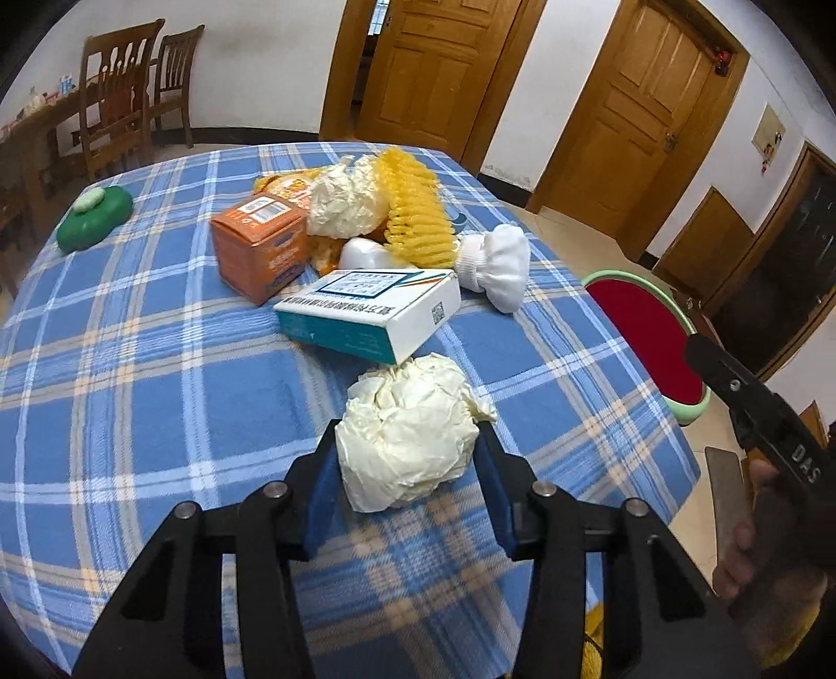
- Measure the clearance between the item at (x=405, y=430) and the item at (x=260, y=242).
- 9 cm.
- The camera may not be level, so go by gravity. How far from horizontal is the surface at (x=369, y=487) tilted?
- 66 degrees.
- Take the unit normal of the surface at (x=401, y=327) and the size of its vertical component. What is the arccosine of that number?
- 52 degrees.
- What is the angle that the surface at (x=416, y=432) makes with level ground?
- 24 degrees.
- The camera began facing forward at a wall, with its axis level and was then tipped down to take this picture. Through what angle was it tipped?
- 49 degrees.
